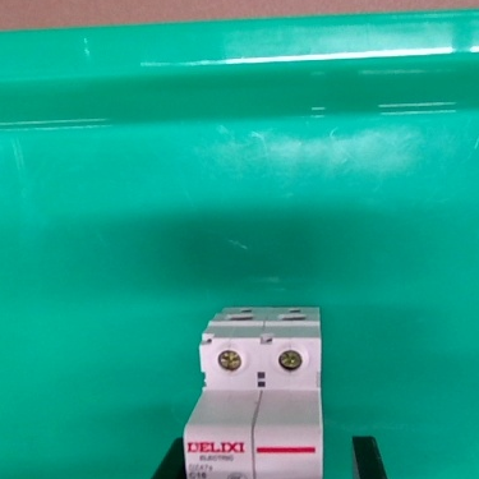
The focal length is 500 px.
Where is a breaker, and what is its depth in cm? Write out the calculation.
Position in the image: (254, 429)
Opposite edges: (184, 447), (322, 447)
Apparent size = 322 − 184 = 138 px
Physical size ≈ 3.6 cm
Distance = focal length × physical size / apparent size = 500 × 3.6 / 138 = 13.0 cm
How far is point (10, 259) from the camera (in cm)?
18.4
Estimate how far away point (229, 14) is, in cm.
16.5
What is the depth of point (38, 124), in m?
0.17
